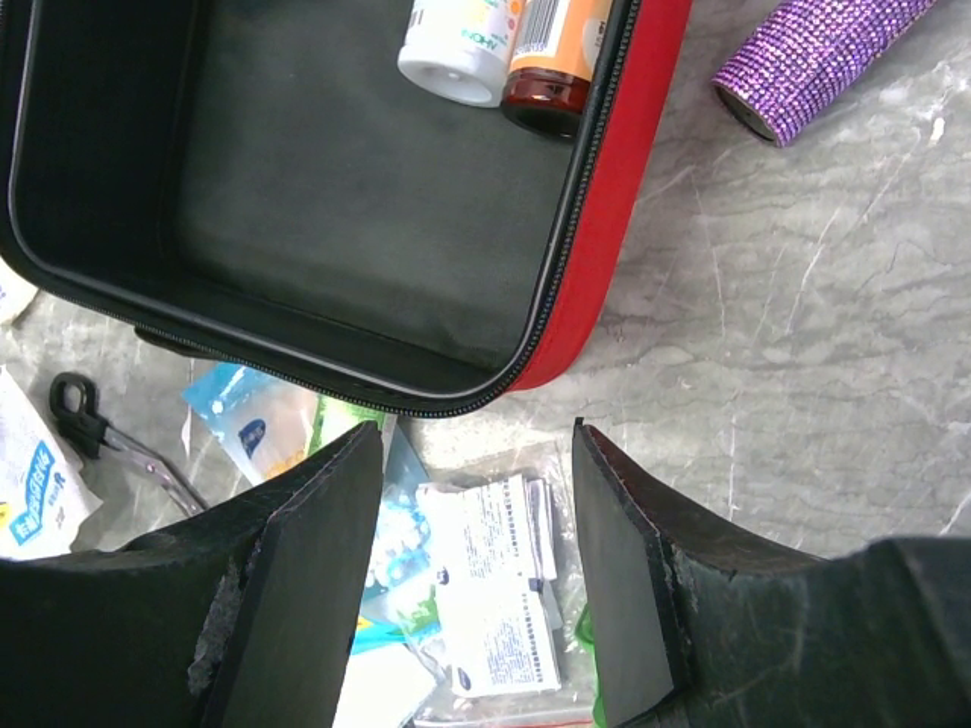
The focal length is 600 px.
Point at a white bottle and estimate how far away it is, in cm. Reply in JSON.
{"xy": [457, 52], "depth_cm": 21.6}
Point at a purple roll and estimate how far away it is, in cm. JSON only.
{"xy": [813, 46], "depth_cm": 19.2}
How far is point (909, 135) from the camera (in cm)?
21.2
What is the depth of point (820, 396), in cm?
22.6
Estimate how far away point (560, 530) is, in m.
0.263
